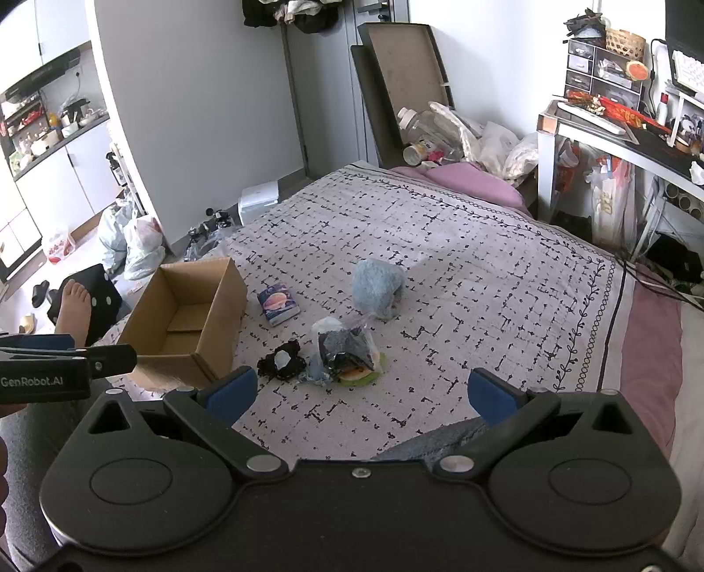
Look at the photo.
**Question:** From where this photo was taken, how far away is the spot at pixel [257, 198]? Give it in centimetres.
**Answer:** 147 cm

**Question:** Give me the range from the camera to the spot at pixel [215, 200]. Give it in centimetres.
**Answer:** 150 cm

**Question:** Identify the one closer to the camera: the spot at pixel [599, 80] or the spot at pixel [457, 386].
**Answer:** the spot at pixel [457, 386]

**Question:** Which is further into the scene, the spot at pixel [240, 108] or the spot at pixel [487, 202]?
**Answer:** the spot at pixel [240, 108]

**Question:** Does the spot at pixel [130, 232] sit beyond the 70 cm mark from the camera? Write 1 for yes and 0 for no.
**Answer:** 1

